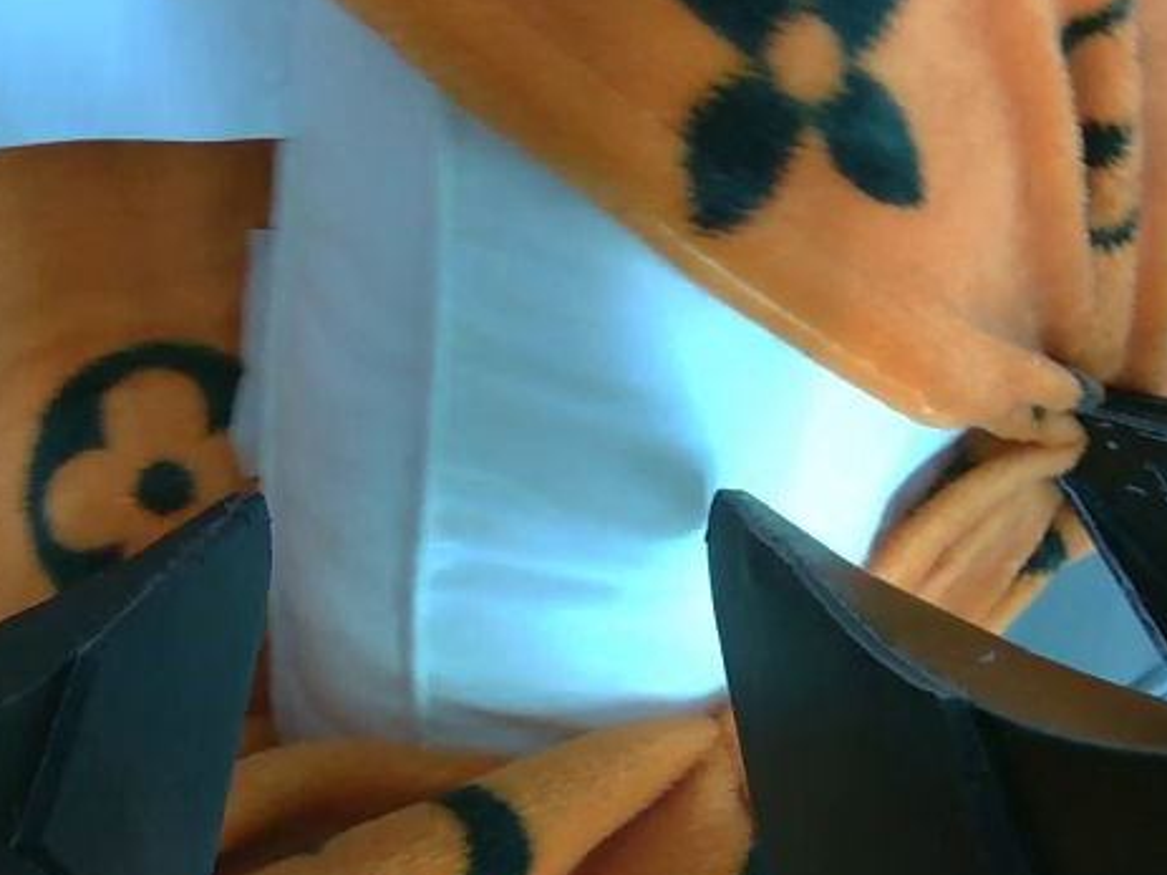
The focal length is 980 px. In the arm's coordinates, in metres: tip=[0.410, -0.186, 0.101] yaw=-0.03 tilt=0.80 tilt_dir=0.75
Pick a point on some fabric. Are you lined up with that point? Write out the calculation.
Fabric: pixel (548, 402)
Where the gripper would land if lowered straight down: (480, 502)
Gap right in the picture ≈ 0.005 m
Gap up in the picture ≈ 0.017 m
Picture right, in the arm's axes = (cos(yaw), sin(yaw)) = (cos(-0.03), sin(-0.03)) = (1.000, -0.030)
Picture up, in the arm's axes = (-sin(yaw), cos(yaw)) = (0.030, 1.000)
Move = gap right × picture right + gap up × picture up = 0.005 × (1.000, -0.030) + 0.017 × (0.030, 1.000) = (0.006, 0.017) m
New position = tip + move = (0.410, -0.186) + (0.006, 0.017) = (0.416, -0.169) m
Distance to move = √(0.006² + 0.017²) = 0.018 m
Lined up (within 0.02 m)? 0.018 < 0.02, so yes
